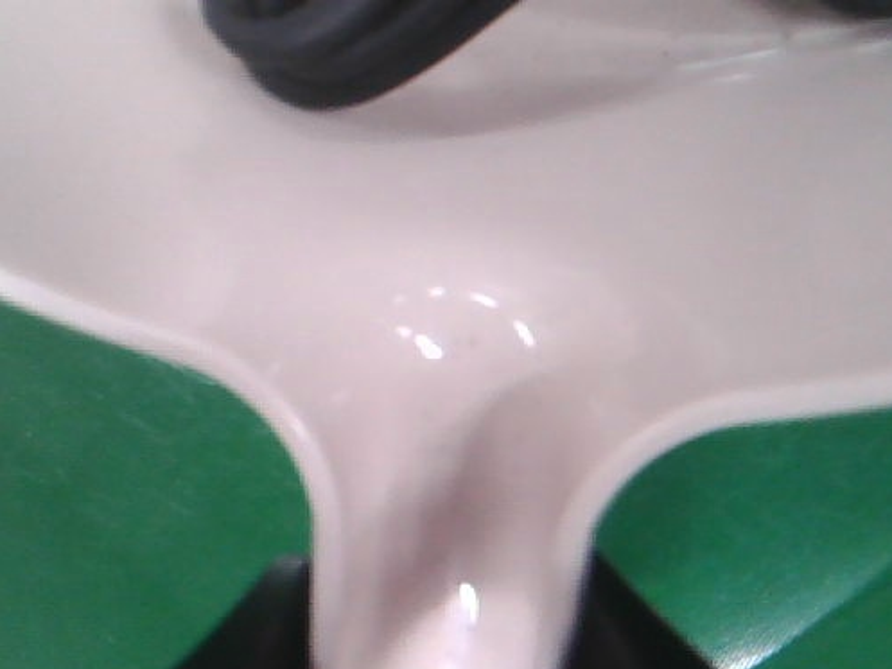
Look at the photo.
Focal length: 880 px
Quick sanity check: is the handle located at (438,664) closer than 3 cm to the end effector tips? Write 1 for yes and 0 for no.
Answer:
1
